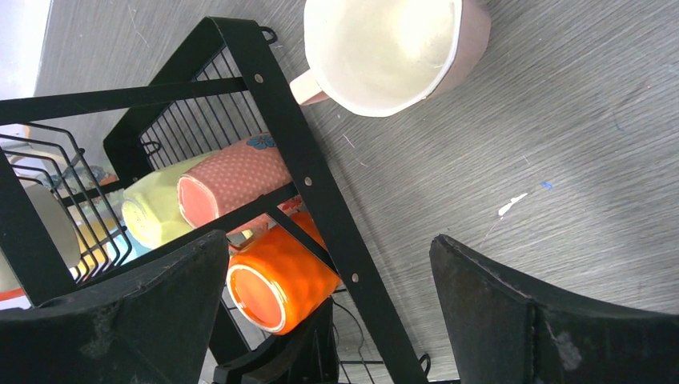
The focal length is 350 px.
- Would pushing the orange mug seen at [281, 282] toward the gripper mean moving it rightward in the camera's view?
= yes
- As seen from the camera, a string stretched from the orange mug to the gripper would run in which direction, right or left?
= right
